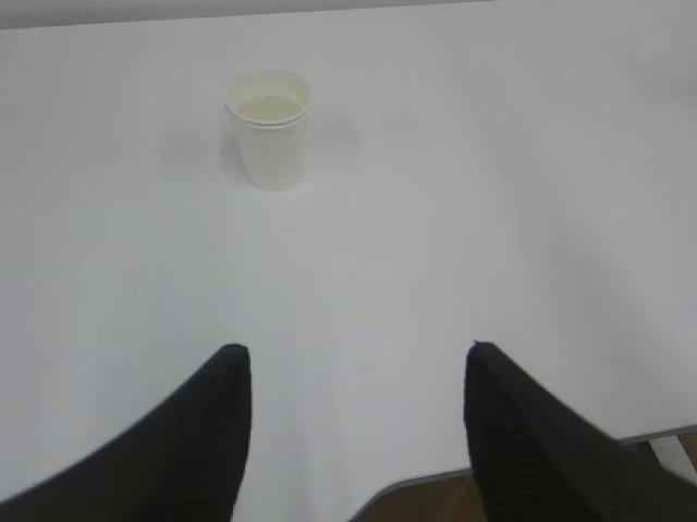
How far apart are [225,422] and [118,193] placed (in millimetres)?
417

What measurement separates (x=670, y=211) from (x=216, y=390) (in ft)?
1.584

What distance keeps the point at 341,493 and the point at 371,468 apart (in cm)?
2.3

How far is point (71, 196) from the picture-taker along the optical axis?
0.464 metres

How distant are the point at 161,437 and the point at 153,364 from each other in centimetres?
31.2

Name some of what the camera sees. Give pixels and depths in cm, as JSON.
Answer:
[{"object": "cup", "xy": [269, 129], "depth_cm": 41.3}]

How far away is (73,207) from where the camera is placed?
0.457 m

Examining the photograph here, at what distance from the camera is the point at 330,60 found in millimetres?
598

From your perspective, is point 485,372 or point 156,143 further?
point 156,143

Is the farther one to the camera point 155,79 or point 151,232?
point 155,79

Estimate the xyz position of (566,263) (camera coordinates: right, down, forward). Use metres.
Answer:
(0.175, 0.016, 0.431)

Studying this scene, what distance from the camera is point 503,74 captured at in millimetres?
588

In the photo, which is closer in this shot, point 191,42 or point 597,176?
point 597,176

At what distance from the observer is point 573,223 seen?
0.458 m

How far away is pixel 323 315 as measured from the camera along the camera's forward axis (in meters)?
0.397

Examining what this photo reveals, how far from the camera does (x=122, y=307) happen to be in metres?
0.398

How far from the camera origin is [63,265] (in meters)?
0.419

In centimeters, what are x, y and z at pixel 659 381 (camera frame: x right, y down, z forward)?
(21.3, 9.5, 37.1)
